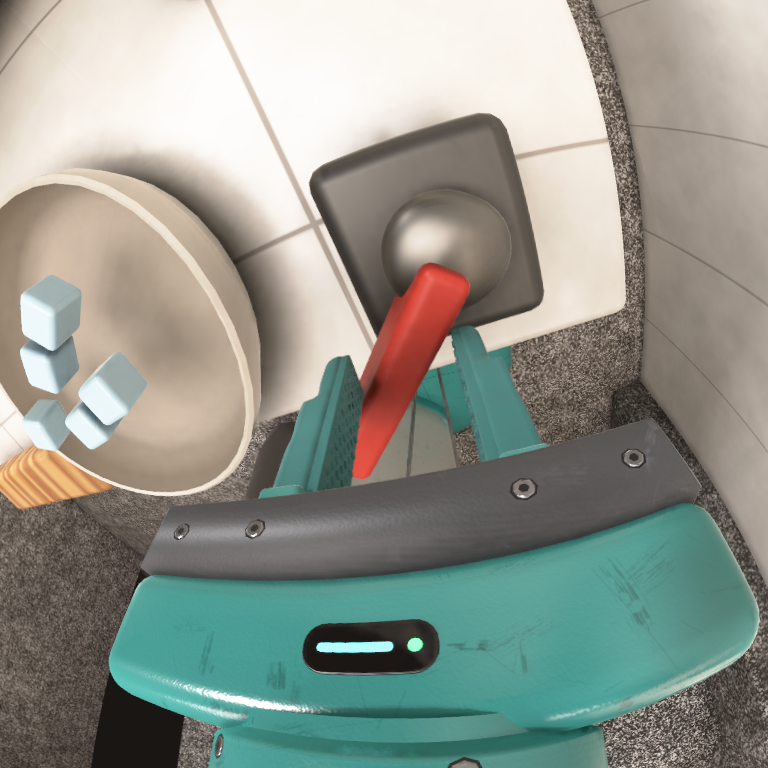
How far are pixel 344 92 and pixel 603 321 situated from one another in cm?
119.4

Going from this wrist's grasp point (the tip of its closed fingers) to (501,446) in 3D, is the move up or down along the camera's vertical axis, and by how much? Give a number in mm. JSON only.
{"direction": "down", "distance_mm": 24}

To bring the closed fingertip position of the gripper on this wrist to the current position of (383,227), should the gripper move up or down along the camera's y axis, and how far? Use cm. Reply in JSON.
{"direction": "up", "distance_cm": 5.6}

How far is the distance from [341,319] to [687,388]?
3.835 feet

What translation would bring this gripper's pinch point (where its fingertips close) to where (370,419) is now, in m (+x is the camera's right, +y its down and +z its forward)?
(-0.015, 0.025, 0.010)

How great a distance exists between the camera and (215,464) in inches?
11.99

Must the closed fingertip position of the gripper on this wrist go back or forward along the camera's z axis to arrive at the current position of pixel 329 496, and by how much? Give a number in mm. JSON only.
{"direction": "back", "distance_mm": 84}

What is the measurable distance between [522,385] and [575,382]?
21.9cm

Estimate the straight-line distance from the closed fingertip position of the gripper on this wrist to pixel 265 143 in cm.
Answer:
17.5

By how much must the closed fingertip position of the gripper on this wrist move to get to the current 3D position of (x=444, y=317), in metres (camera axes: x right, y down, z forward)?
(0.013, -0.015, -0.020)

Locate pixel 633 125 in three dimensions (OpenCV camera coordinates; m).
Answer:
(0.688, -0.713, 0.672)

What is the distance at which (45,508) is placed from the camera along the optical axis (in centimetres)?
158.5

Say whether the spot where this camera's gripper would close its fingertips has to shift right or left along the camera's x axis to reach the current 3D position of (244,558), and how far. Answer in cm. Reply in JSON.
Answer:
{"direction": "left", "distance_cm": 3.5}

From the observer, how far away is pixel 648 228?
845mm

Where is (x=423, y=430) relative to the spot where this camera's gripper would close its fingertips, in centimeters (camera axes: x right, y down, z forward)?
(9.1, 12.6, 76.7)

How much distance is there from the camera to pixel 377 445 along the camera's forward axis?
0.172 meters

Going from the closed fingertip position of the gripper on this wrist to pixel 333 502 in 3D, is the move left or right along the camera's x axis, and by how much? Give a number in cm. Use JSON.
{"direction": "left", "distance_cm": 1.8}

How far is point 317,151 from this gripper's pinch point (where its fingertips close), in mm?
156

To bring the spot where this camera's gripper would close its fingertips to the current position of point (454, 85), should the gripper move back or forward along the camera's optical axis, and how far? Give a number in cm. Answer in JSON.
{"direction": "forward", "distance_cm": 2.1}

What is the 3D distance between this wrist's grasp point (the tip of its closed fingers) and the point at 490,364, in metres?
0.047
